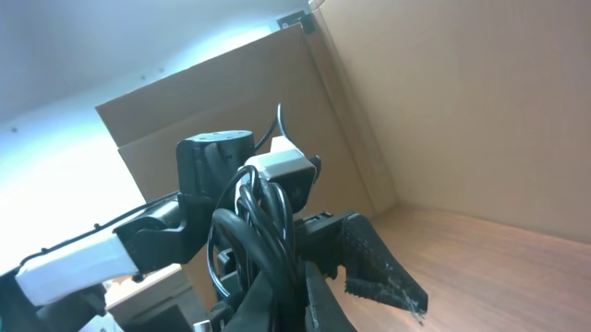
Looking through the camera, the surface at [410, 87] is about 0.82 m away.
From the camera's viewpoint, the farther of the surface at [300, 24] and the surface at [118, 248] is the surface at [300, 24].
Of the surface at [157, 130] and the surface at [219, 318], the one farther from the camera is the surface at [157, 130].
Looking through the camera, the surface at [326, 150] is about 1.05 m away.
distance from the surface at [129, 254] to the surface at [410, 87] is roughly 0.77 m
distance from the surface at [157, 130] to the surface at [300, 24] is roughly 0.59 m
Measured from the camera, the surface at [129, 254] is 0.30 m away.
